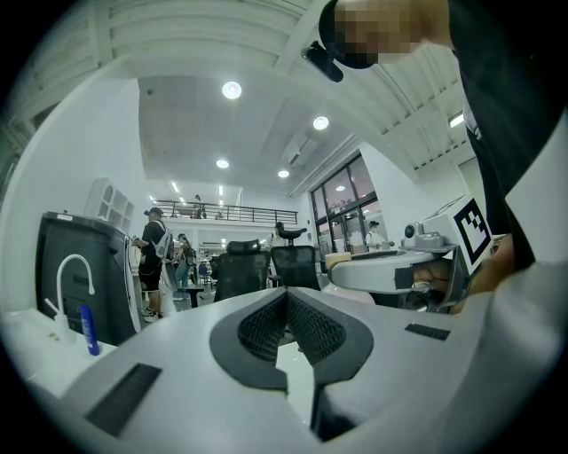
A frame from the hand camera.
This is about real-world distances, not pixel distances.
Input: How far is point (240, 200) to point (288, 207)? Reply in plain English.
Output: Best guess: 2.78 metres.
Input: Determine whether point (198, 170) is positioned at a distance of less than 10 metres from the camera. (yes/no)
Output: Yes
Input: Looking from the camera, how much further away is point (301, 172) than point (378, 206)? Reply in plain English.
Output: About 3.01 metres.
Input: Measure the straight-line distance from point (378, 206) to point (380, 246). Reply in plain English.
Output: About 1.82 metres apart.
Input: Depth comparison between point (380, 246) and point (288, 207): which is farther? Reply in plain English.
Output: Point (288, 207) lies farther out.
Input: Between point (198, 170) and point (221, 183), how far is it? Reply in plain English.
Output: I'd say 1.41 metres.
